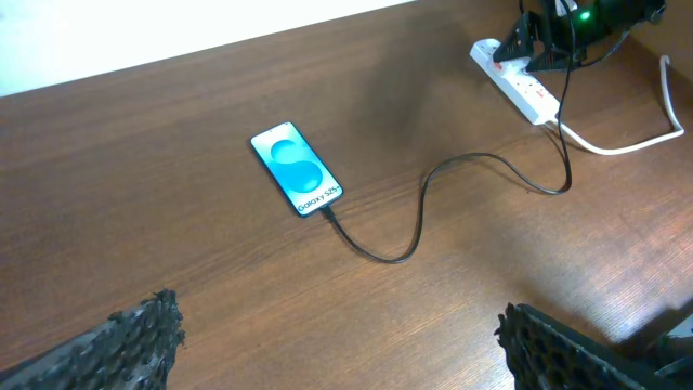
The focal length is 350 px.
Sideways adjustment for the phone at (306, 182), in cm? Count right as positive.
-5.9
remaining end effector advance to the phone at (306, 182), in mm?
402
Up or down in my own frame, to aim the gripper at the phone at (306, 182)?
down
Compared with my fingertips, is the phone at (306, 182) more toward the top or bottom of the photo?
top
